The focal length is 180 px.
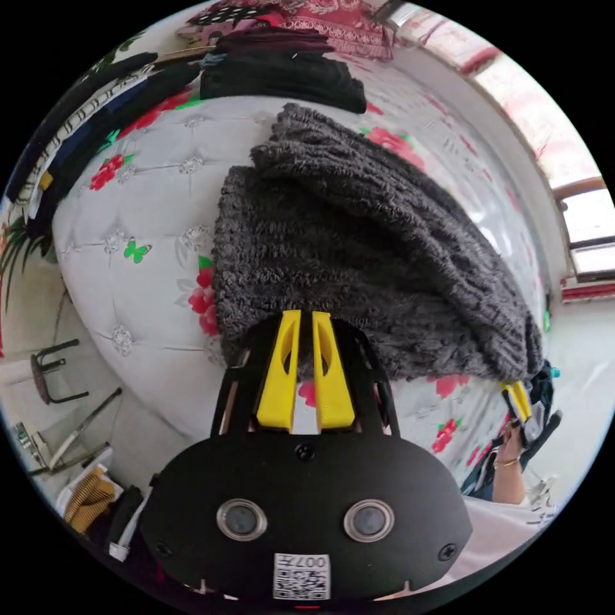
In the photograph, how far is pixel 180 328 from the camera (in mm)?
139

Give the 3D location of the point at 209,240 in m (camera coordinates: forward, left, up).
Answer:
(0.150, 0.097, 0.069)

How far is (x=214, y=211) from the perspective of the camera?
153mm

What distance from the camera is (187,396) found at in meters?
0.135

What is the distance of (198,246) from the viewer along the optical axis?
14.7 centimetres

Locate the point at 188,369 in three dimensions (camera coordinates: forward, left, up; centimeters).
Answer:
(13.7, 11.0, -5.2)

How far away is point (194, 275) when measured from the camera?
0.145 meters

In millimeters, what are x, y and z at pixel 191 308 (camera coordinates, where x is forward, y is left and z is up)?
(143, 107, 4)

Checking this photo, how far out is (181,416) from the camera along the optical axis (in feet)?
0.428

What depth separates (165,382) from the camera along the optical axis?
0.428ft

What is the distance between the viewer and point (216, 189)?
154 millimetres

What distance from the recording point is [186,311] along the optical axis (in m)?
0.141
